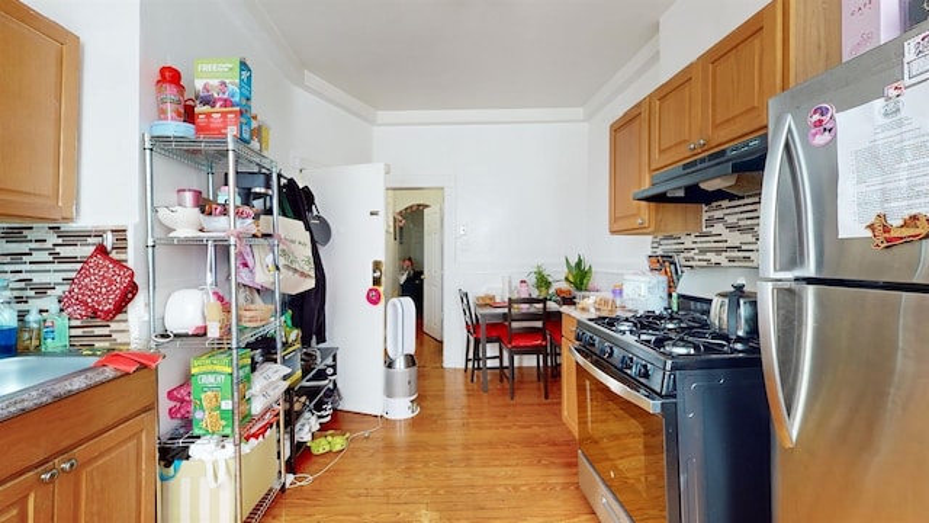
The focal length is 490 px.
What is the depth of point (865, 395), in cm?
112.4
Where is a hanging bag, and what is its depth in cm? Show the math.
Pixel: (289, 259)
Opposite edges: (283, 292), (291, 220)
Size in the image = sqrt((291 - 283)**2 + (292 - 220)**2) = 72 px
Physical size ~ 41.2 cm
Distance from the camera = focal length * physical size / size in the image = 490 * 41.2 / 72 = 280.4 cm
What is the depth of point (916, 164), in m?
1.039
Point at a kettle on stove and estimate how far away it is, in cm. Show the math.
Pixel: (735, 313)
Opposite edges: (732, 285), (743, 336)
Size in the image = sqrt((743 - 732)**2 + (336 - 285)**2) = 52 px
Physical size ~ 20.4 cm
Distance from the camera = focal length * physical size / size in the image = 490 * 20.4 / 52 = 192.2 cm
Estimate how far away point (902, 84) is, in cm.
105.8
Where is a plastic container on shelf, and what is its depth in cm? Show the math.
Pixel: (170, 95)
Opposite edges: (167, 66), (173, 121)
Size in the image = sqrt((173 - 167)**2 + (121 - 66)**2) = 55 px
Physical size ~ 22.7 cm
Distance from the camera = focal length * physical size / size in the image = 490 * 22.7 / 55 = 202.2 cm
